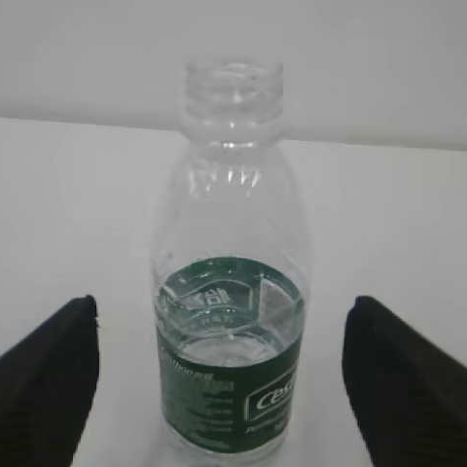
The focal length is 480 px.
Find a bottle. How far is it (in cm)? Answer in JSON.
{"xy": [202, 287], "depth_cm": 16.3}
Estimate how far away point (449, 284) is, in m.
0.312
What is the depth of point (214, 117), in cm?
48.5
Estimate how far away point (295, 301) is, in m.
0.176
